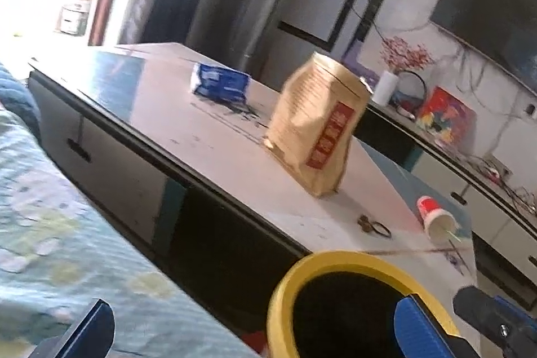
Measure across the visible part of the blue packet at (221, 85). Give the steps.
True span ≈ 15.9 cm
Edges: (191, 79), (247, 90)
Apparent span = √((247 - 191)² + (90 - 79)²) = 57 px
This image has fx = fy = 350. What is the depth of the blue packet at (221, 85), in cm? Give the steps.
Distance = focal length × true span / apparent span = 350 × 15.9 / 57 = 97.6 cm
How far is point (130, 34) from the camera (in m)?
1.534
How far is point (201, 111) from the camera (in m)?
0.838
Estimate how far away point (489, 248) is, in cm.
164.4
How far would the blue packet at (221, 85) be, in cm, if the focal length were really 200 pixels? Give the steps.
Distance = focal length × true span / apparent span = 200 × 15.9 / 57 = 55.8 cm
